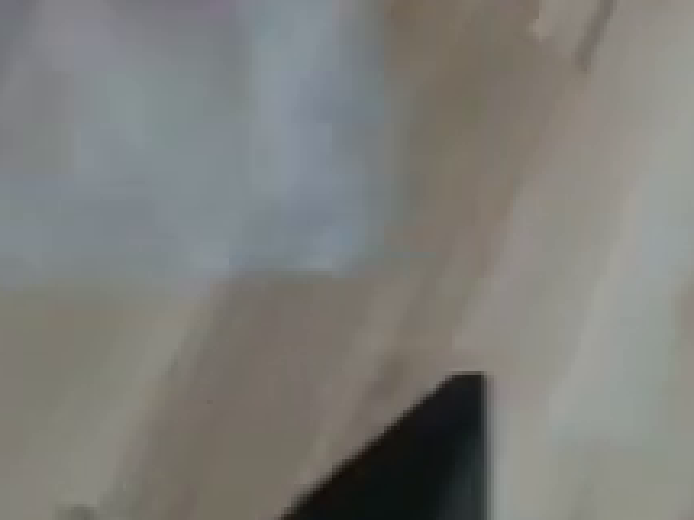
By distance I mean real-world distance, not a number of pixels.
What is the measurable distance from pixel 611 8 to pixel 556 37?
0.02 meters

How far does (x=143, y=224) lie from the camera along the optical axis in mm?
203

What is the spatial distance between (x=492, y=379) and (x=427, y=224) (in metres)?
0.04

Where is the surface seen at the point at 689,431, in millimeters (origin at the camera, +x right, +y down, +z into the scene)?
(86, 43, 254)

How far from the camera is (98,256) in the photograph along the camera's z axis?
0.20 m

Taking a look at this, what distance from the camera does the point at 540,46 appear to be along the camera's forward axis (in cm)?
23.2

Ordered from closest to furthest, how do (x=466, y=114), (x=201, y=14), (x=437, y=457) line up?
(x=437, y=457) → (x=201, y=14) → (x=466, y=114)

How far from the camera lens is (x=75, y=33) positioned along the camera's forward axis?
19.7cm

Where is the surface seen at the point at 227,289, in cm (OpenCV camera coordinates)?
(-2.2, 0.6, 20.9)

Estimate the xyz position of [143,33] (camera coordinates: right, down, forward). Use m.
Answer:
(-0.036, -0.041, 0.201)

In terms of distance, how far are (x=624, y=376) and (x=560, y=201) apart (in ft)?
0.15

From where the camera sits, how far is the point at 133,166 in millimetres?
202

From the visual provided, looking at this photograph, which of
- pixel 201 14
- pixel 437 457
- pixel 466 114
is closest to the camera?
pixel 437 457

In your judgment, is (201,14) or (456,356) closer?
(201,14)

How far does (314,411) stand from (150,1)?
8.5cm

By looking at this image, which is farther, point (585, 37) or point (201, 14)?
point (585, 37)

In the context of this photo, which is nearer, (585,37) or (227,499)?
(227,499)

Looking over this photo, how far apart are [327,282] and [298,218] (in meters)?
0.01

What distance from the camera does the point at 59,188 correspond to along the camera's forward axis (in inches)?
7.77

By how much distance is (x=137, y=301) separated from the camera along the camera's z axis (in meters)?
0.20

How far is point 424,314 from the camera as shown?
22.5 centimetres

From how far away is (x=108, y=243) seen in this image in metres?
0.20

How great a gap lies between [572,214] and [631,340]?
35mm
